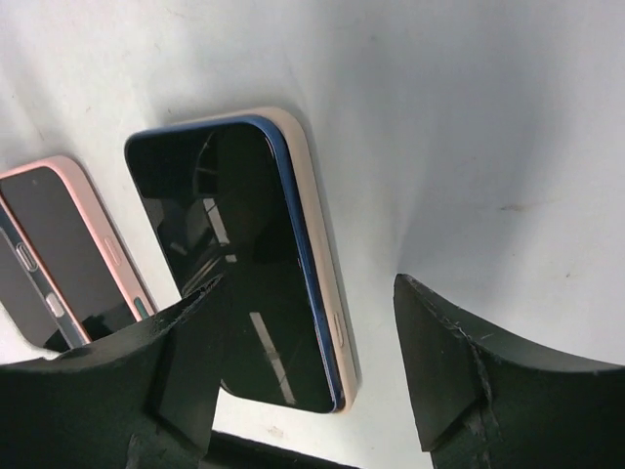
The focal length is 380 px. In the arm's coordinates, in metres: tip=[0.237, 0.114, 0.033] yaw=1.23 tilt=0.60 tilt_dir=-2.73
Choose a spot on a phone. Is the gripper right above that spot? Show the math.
Phone: pixel (218, 185)
Spot straight below the gripper: (316, 276)
Gap right in the picture ≈ -0.039 m
Gap up in the picture ≈ 0.034 m
Picture right, in the arm's axes = (cos(yaw), sin(yaw)) = (cos(1.23), sin(1.23)) = (0.334, 0.942)
Picture up, in the arm's axes = (-sin(yaw), cos(yaw)) = (-0.942, 0.334)
Move = gap right * picture right + gap up * picture up = -0.039 * (0.334, 0.942) + 0.034 * (-0.942, 0.334) = (-0.045, -0.025) m
Target = tip + move = (0.237, 0.114) + (-0.045, -0.025) = (0.192, 0.089) m
Length of the move = sqrt((-0.045)^2 + (-0.025)^2) = 0.051 m
Lined up (within 0.02 m)? 0.051 >= 0.02, so no
